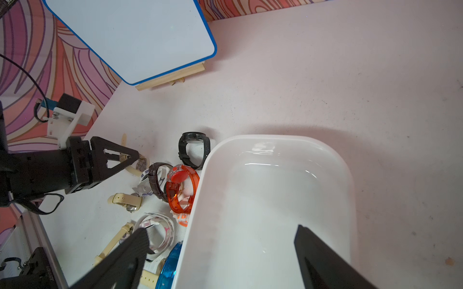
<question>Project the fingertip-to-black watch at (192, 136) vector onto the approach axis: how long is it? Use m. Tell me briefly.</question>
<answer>0.202 meters ahead.</answer>
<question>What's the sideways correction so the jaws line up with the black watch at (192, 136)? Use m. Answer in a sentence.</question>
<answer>It comes to 0.060 meters left.</answer>
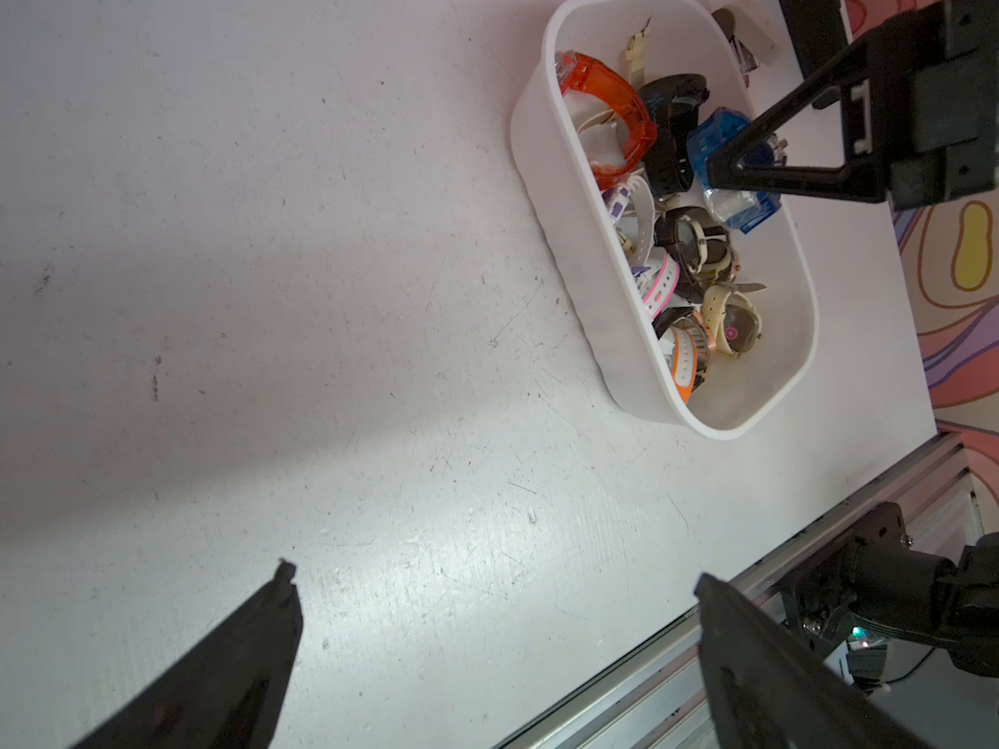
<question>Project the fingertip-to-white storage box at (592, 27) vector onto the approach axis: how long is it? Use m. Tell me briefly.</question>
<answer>0.253 meters ahead.</answer>
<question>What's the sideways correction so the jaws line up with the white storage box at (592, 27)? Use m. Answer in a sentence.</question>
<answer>It comes to 0.062 meters right.</answer>
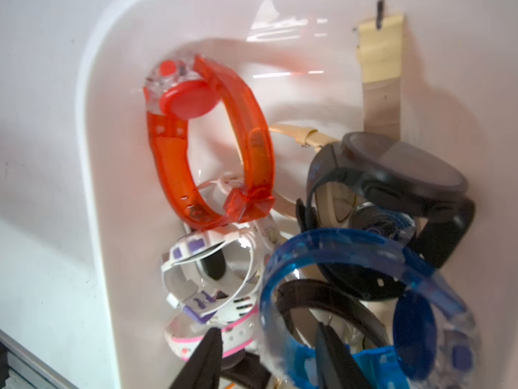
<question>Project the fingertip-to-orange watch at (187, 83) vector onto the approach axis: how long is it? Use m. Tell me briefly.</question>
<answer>0.052 meters ahead.</answer>
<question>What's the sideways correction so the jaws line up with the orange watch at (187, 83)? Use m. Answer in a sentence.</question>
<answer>It comes to 0.038 meters left.</answer>
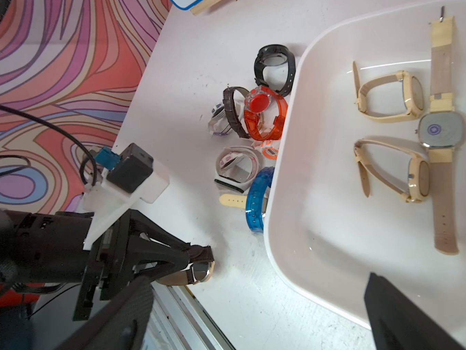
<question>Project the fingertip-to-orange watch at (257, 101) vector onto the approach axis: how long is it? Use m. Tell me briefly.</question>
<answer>0.260 meters ahead.</answer>
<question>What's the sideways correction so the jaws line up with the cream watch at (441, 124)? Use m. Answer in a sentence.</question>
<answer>It comes to 0.165 meters right.</answer>
